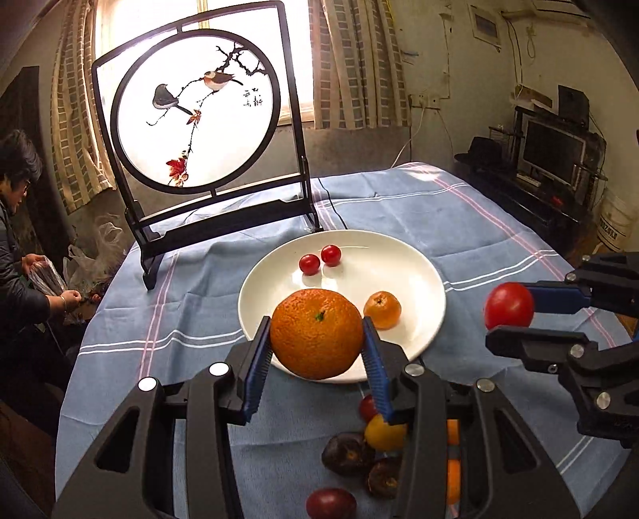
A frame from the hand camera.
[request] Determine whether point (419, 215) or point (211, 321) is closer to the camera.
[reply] point (211, 321)
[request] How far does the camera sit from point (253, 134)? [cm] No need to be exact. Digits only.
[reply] 37
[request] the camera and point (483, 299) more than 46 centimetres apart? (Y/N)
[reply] N.
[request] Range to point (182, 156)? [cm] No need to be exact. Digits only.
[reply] 35
